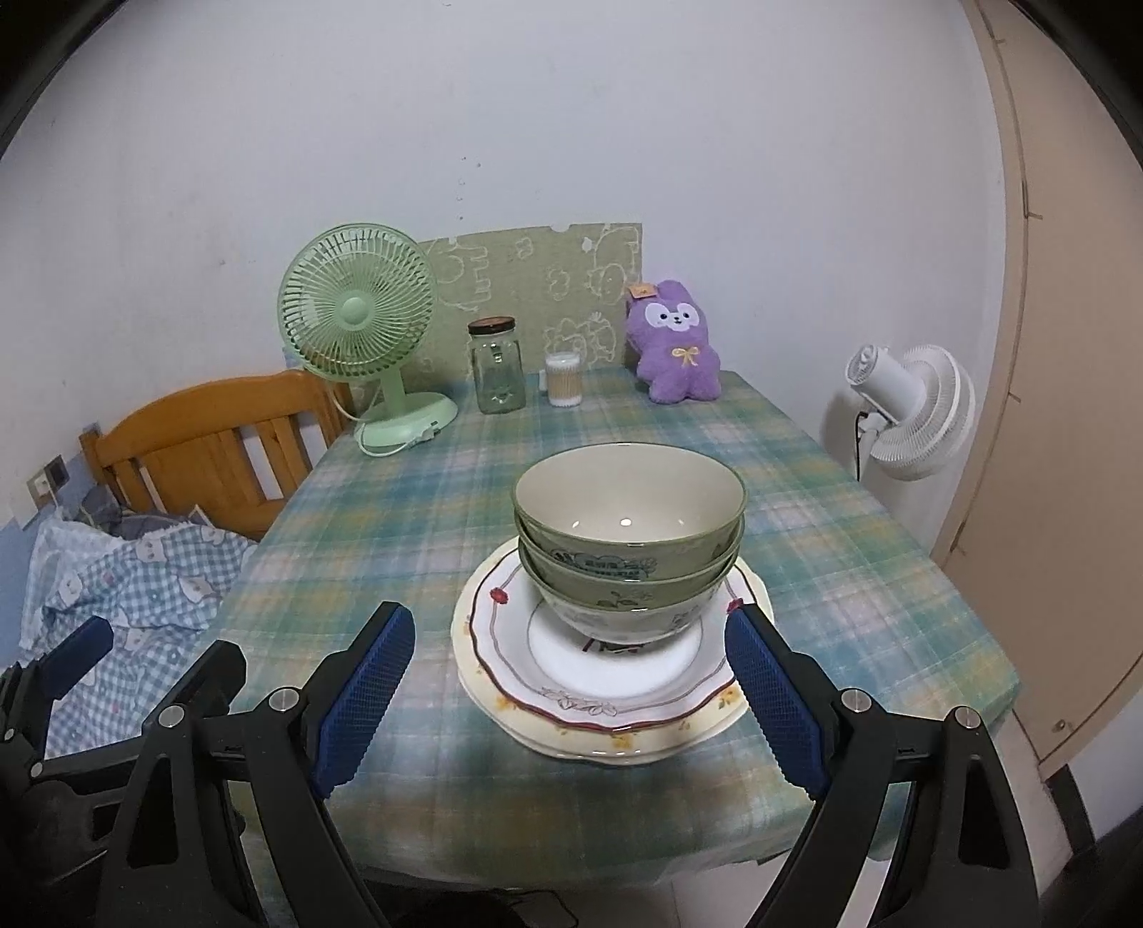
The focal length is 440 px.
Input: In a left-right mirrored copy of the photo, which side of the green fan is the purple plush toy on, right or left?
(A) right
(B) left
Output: (B)
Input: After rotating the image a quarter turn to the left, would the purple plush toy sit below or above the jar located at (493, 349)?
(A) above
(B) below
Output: (A)
